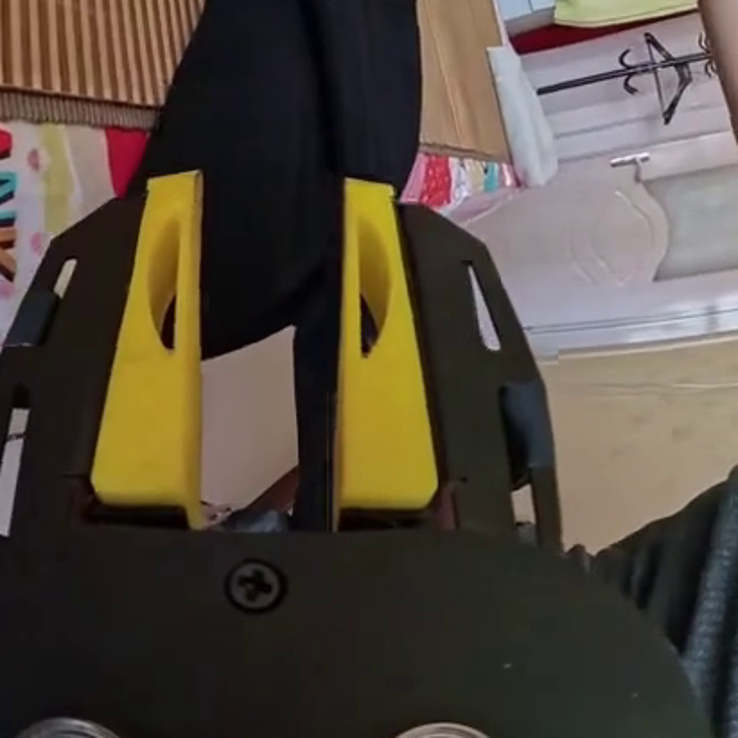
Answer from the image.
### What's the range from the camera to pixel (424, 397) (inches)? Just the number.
3.2

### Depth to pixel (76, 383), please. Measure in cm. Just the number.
7.2

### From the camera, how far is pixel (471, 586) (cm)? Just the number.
6.0

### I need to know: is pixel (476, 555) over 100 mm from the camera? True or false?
false

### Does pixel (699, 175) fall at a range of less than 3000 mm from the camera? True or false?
true

